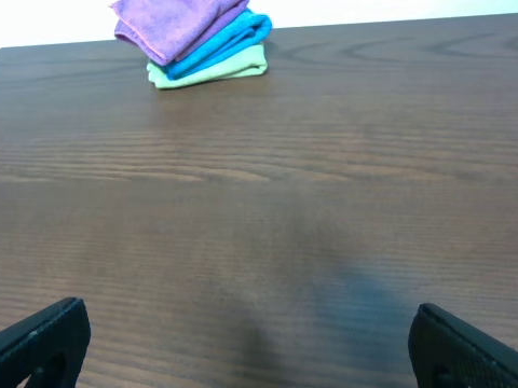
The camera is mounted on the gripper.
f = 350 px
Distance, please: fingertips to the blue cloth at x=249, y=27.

0.425 metres

